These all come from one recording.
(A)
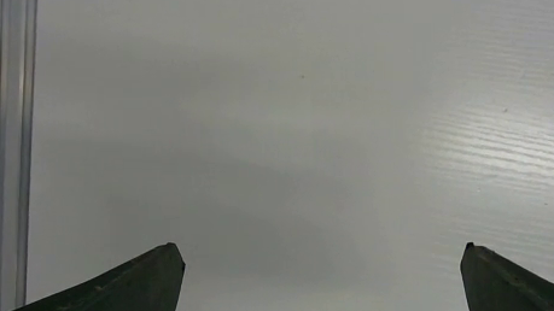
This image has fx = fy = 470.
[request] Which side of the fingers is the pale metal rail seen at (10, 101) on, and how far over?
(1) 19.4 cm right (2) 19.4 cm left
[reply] 2
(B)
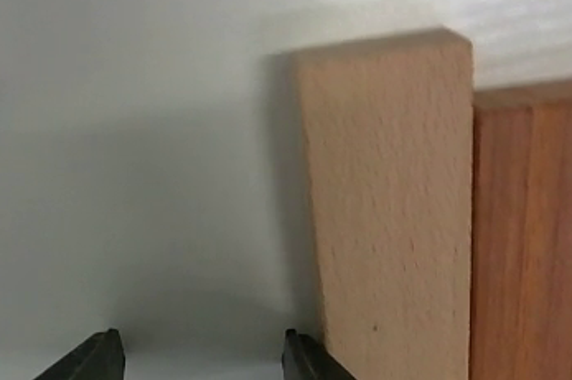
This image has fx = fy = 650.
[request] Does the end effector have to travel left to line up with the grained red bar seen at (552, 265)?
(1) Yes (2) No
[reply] 2
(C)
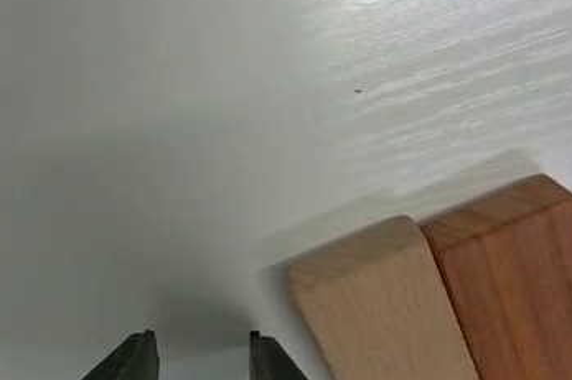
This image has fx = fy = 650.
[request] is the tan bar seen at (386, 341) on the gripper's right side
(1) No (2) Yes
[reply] 2
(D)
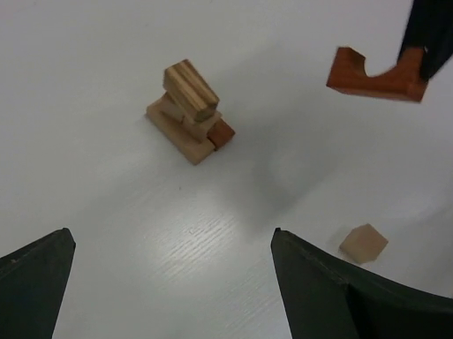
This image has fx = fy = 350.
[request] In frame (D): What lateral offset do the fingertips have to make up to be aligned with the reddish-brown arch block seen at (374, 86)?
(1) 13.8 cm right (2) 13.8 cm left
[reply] 1
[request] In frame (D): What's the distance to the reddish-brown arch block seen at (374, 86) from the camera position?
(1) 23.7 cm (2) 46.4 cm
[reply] 1
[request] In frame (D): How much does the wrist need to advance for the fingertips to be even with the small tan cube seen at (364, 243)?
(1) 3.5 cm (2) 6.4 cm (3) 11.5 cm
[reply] 3
